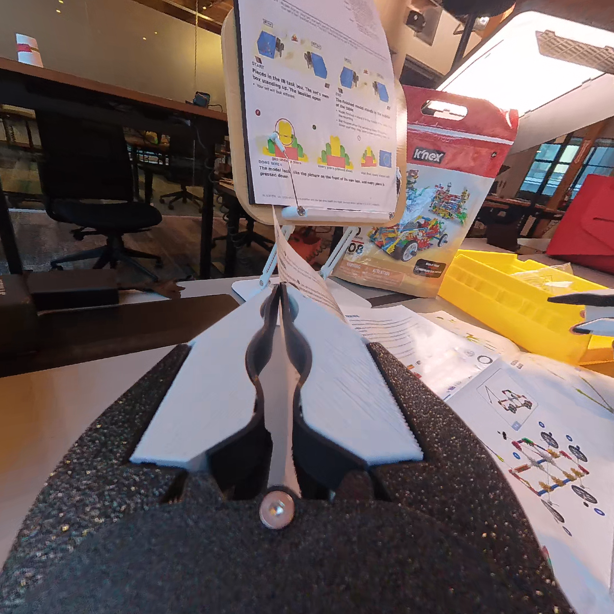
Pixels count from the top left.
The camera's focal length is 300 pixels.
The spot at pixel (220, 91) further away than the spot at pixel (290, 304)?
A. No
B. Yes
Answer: B. Yes
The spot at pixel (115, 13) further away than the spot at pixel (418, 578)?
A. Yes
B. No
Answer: A. Yes
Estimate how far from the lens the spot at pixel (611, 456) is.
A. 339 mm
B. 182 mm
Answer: A. 339 mm
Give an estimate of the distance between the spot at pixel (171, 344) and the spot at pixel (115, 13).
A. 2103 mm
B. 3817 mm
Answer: B. 3817 mm
